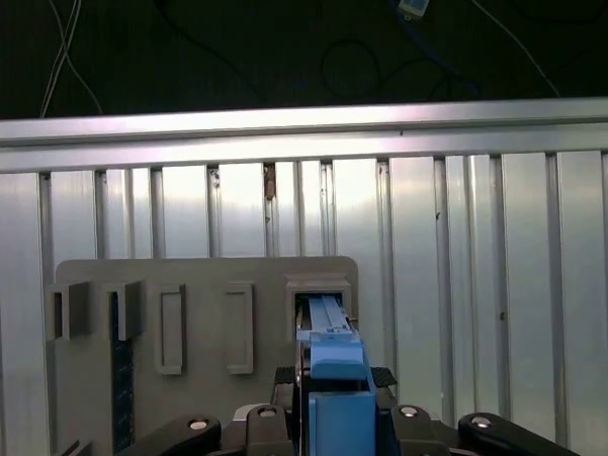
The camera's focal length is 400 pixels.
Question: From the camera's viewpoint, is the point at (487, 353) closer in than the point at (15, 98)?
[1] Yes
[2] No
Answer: [1]

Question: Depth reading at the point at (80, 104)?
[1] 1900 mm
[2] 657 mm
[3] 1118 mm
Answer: [3]

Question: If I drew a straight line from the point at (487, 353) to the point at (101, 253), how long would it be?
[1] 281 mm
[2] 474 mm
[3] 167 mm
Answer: [1]

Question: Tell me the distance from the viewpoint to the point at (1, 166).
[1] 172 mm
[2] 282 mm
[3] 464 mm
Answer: [2]

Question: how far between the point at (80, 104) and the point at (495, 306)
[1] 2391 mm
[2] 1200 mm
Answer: [2]

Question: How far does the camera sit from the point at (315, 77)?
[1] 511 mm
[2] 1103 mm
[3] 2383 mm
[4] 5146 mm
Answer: [2]

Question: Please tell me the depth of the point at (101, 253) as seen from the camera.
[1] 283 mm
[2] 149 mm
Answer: [1]

